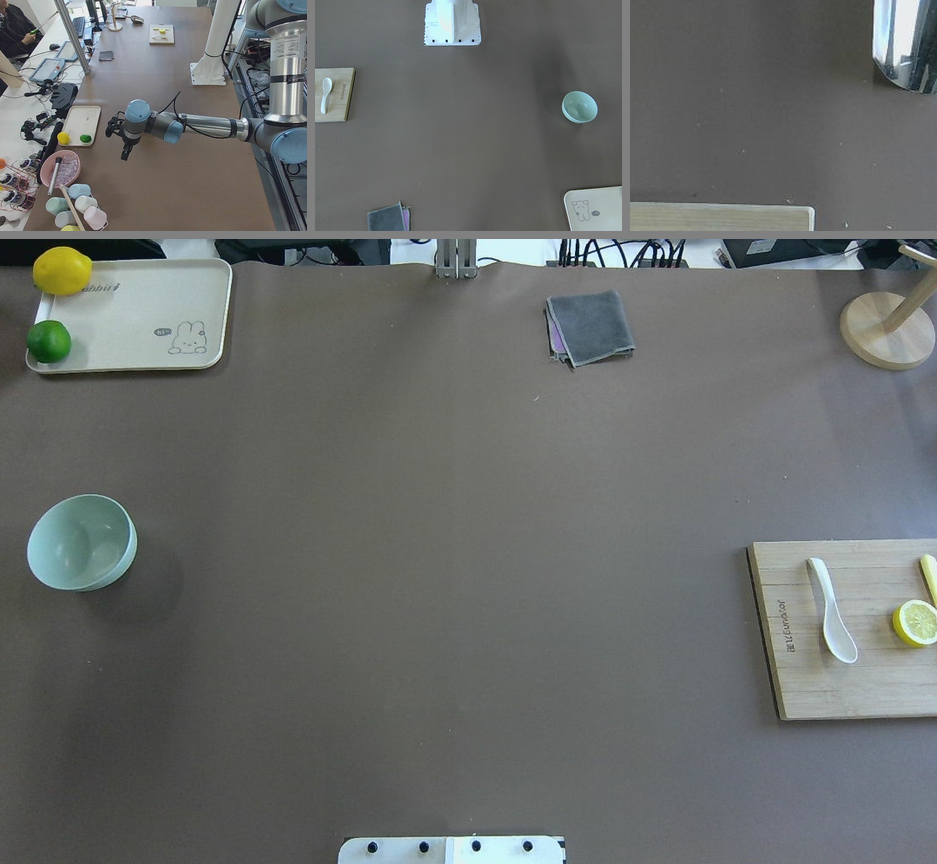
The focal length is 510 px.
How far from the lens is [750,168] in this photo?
0.355 meters

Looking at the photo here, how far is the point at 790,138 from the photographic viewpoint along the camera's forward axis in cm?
35.1

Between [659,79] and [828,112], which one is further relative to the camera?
[659,79]

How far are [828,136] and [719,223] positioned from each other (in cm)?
9.2

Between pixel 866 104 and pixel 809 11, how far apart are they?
73mm

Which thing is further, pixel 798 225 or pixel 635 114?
pixel 635 114

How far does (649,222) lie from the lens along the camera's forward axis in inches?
13.83

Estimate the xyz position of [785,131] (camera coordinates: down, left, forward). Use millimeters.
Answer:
(11, -1, 352)

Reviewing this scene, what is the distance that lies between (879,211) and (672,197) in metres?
0.143

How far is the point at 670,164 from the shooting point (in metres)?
0.366

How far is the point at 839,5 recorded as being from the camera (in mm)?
348

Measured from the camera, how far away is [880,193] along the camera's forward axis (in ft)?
1.109

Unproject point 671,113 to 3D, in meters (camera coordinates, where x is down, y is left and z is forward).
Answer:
(-0.001, 0.076, 0.367)

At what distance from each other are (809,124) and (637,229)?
134 millimetres

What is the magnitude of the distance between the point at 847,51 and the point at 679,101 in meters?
0.121

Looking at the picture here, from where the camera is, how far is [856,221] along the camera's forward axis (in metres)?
0.340

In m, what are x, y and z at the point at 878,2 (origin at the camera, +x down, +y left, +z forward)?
(-0.069, -0.059, 0.316)

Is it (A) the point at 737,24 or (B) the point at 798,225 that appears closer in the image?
(B) the point at 798,225

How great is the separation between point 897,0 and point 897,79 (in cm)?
5.0

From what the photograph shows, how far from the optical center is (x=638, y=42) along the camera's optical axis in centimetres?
37.3

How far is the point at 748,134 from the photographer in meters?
0.356
